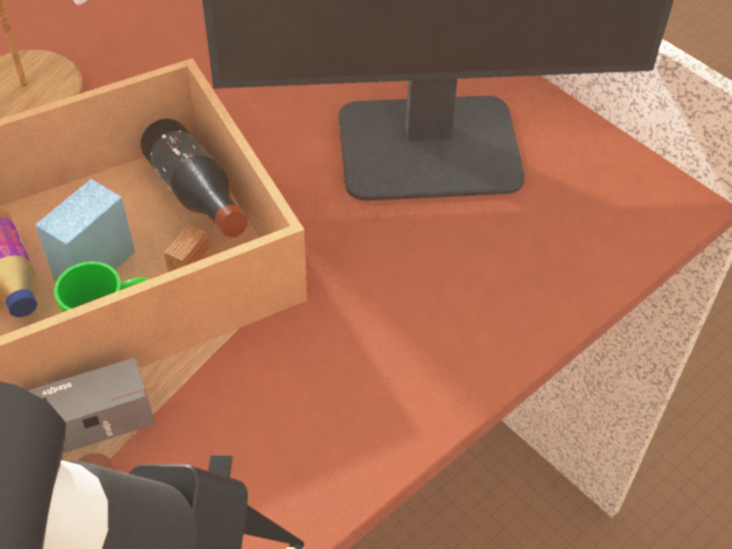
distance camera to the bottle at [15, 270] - 1.132 metres
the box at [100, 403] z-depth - 1.025 metres
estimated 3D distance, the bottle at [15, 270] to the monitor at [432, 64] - 0.517 metres
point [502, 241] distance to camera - 1.237 metres
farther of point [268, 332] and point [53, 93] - point [53, 93]
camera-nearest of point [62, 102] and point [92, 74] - point [62, 102]
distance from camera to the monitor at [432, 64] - 1.217 metres
